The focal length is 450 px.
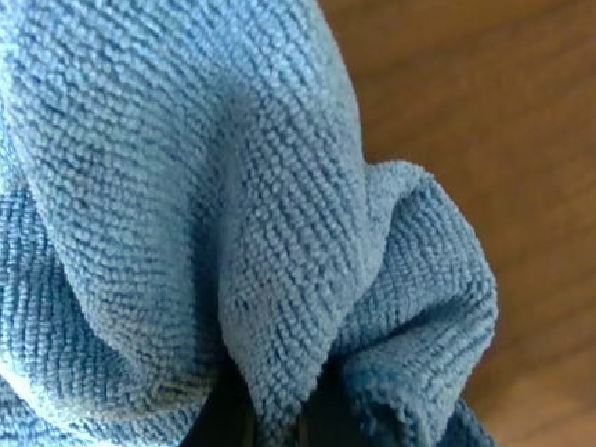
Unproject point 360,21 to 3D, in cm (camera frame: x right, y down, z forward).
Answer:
(1.5, -4.9, 10.9)

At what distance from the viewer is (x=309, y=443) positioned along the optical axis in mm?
66

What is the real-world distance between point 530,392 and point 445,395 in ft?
0.104

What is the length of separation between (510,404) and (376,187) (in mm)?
59

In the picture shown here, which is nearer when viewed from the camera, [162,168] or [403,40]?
[162,168]

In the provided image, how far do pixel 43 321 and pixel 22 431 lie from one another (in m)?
0.036

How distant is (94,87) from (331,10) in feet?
0.204

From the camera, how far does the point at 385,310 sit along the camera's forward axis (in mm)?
88

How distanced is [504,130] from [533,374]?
0.179 feet

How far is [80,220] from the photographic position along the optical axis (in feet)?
0.265

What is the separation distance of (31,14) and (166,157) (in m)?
0.032

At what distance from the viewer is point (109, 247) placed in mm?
82

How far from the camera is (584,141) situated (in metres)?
0.100

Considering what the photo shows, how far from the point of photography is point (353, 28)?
109mm

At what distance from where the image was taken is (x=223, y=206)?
0.084m

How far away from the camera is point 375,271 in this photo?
0.087 m

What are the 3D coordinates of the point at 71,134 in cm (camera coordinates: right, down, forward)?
(-4.0, -1.6, 7.7)

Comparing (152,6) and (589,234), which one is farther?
(589,234)

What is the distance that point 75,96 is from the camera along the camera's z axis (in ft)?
0.247

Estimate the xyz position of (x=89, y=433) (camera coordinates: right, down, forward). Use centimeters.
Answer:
(-4.5, 4.6, 9.5)
